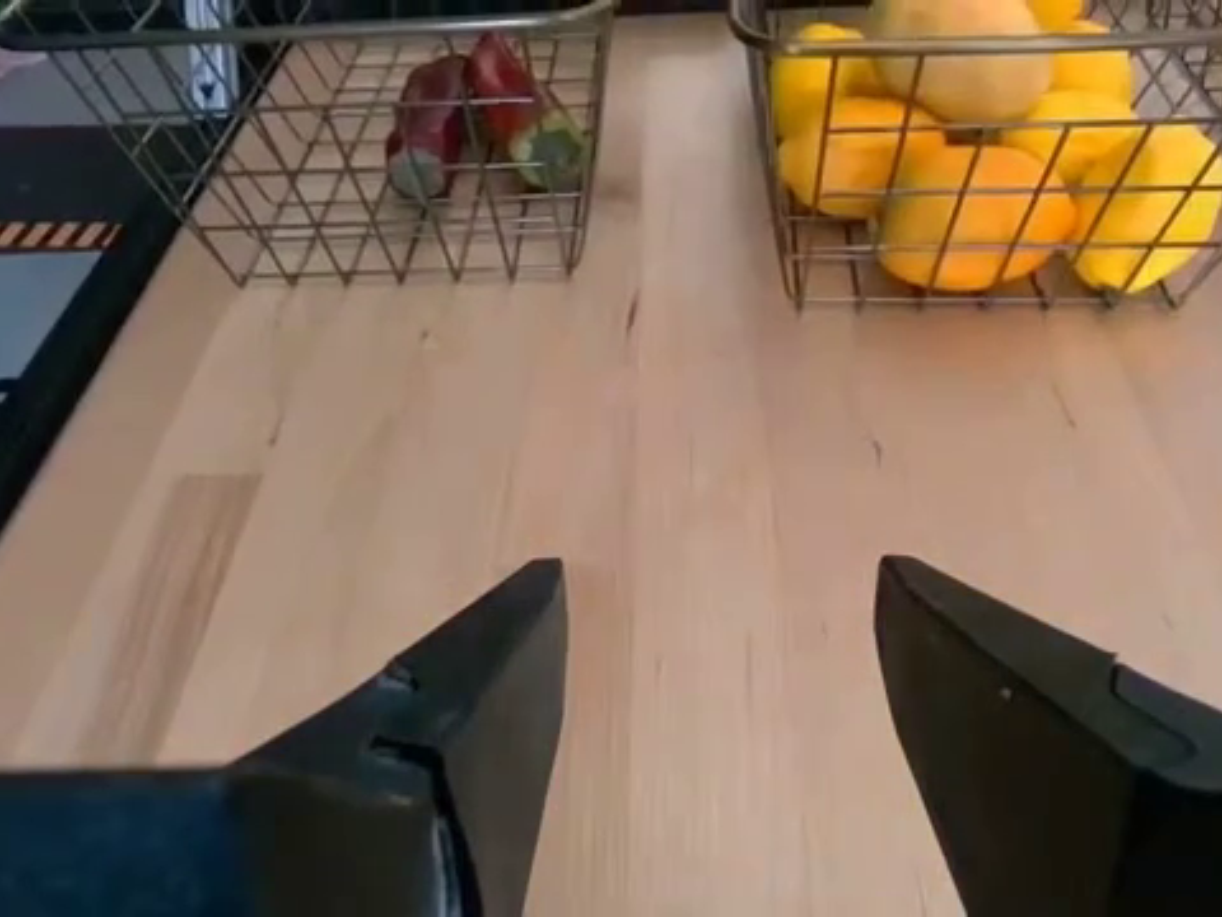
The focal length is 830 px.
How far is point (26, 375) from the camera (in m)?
0.344
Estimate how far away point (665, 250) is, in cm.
37.4
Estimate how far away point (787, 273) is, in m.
0.357
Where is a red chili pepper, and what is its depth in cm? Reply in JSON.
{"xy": [441, 75], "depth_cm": 41.2}
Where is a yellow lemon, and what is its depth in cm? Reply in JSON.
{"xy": [1062, 110], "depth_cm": 30.8}
